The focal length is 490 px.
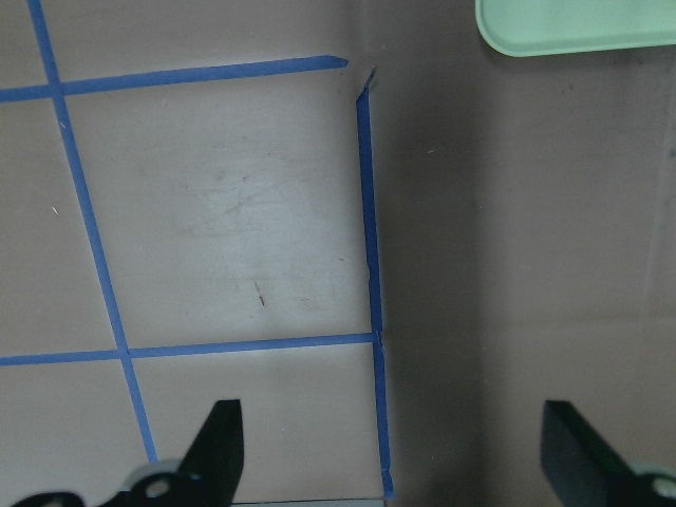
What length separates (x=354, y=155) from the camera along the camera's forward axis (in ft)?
1.303

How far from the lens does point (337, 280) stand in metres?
0.434

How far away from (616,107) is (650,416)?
301 mm

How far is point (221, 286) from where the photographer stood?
437 mm

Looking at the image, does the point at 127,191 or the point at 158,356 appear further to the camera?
the point at 158,356

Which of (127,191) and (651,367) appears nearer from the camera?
(127,191)

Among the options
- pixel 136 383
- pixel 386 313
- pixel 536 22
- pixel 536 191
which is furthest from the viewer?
pixel 136 383

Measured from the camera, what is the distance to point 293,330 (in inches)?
17.74

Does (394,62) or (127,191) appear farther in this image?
(127,191)

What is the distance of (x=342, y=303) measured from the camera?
1.446 feet

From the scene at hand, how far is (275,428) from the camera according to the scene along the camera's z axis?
487 mm

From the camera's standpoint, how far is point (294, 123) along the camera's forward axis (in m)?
0.389

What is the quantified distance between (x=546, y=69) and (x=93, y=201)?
379mm

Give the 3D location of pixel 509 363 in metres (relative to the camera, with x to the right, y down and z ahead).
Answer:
(0.151, 0.103, 0.460)

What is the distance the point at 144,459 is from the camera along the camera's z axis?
504 mm

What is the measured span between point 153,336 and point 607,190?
0.416 m

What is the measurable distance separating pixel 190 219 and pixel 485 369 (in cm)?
29.9

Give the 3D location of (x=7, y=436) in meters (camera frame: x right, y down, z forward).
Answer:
(-0.345, 0.187, 0.499)

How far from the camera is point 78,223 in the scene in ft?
1.379

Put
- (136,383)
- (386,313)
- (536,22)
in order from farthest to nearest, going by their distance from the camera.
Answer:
(136,383) → (386,313) → (536,22)

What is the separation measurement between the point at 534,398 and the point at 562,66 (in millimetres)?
299

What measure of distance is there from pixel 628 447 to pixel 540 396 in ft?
0.371

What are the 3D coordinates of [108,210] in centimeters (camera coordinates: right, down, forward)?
(-20.1, -3.6, 41.6)
